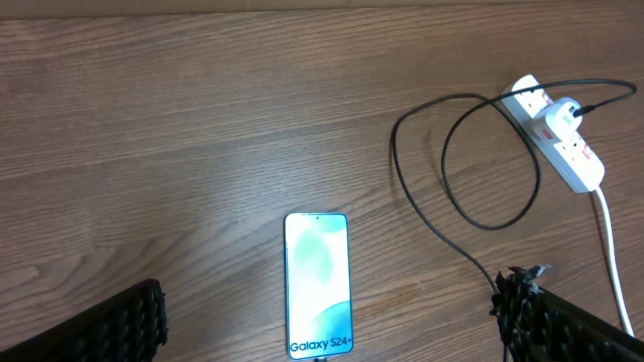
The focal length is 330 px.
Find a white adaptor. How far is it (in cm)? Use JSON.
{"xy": [548, 124], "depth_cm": 46.0}
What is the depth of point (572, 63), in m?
0.575
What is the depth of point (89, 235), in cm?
32.2
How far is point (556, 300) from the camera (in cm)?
7.8
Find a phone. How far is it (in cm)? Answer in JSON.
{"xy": [316, 231], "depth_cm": 38.0}
